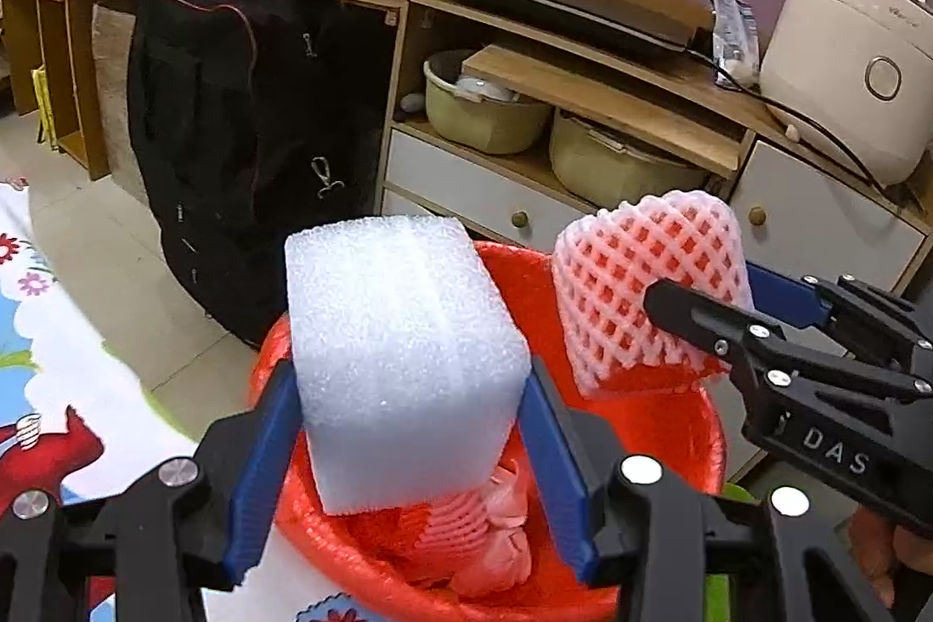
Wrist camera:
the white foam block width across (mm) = 51
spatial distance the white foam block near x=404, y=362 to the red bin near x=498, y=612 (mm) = 138
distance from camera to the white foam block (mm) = 109
